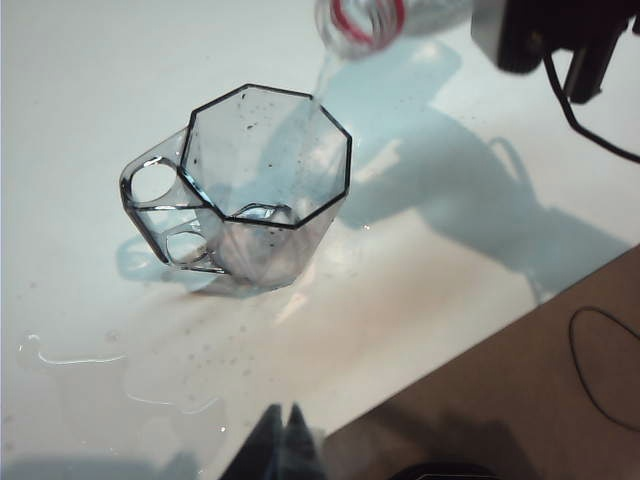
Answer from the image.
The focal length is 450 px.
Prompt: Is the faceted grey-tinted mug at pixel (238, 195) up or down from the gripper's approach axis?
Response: down

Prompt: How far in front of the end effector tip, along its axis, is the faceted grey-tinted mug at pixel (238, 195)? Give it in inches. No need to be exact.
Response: 8 in

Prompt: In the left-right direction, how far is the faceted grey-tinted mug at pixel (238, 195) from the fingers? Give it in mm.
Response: left 53 mm

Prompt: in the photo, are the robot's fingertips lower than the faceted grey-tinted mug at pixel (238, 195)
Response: yes

